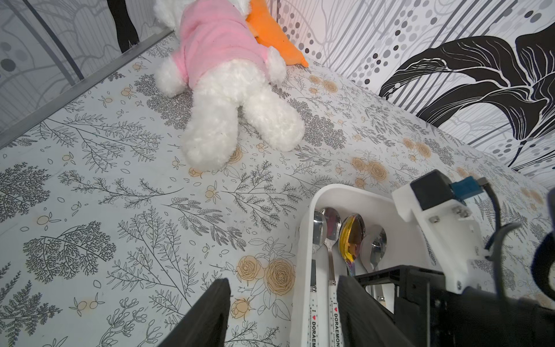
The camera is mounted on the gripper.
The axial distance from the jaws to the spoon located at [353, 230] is 14.1 cm.
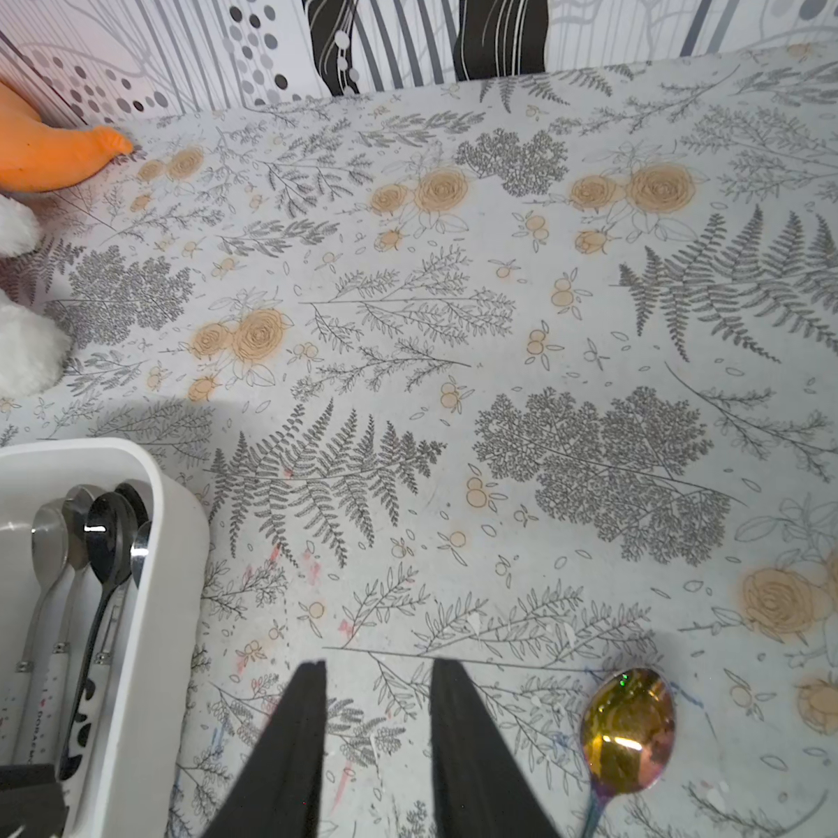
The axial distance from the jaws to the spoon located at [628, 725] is 6.0 cm.
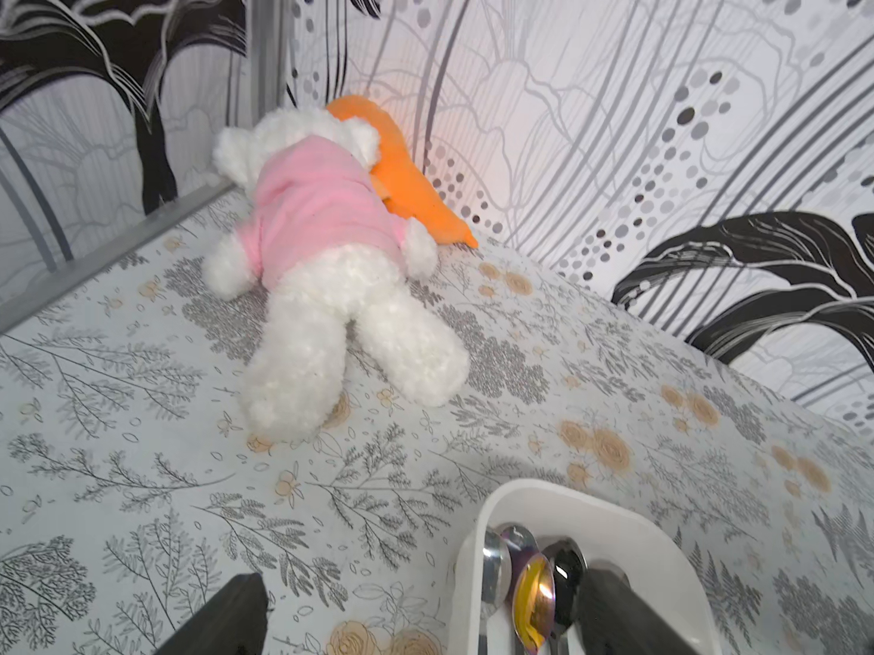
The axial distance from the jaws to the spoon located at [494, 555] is 12.5 cm.
